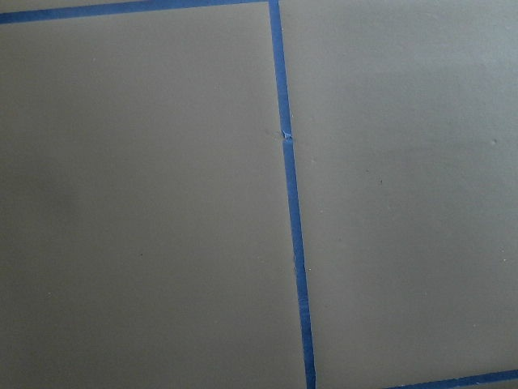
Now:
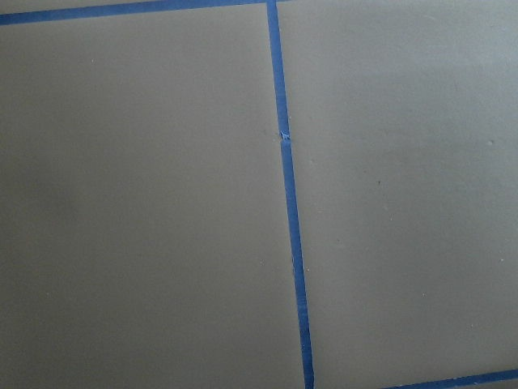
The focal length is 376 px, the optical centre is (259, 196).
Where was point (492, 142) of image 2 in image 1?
[495, 141]
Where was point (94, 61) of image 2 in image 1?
[95, 60]
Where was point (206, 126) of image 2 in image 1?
[208, 125]
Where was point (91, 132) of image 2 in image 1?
[92, 131]
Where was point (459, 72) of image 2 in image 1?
[462, 71]
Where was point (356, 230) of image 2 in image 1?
[358, 230]
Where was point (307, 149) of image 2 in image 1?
[309, 148]
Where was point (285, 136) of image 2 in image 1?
[287, 135]
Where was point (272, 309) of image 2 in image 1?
[274, 308]
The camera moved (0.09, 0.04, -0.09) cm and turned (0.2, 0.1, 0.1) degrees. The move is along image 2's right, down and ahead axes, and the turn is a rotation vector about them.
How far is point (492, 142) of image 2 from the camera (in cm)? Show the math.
Match in image 1: (495, 141)
Lens distortion: small
With the camera's turn undone = (495, 141) rotated by (-0.2, -0.1, -0.1) degrees = (494, 142)
Parallax in x = 494 - 492 = 2 px, too small to triangulate
Depth by eye ~ 37.2 cm
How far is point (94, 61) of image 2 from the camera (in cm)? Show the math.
Match in image 1: (95, 60)
Lens distortion: small
With the camera's turn undone = (95, 60) rotated by (-0.2, -0.1, -0.1) degrees = (94, 62)
Parallax in y = 62 - 61 = 1 px, too small to triangulate
Depth by eye ~ 35.1 cm
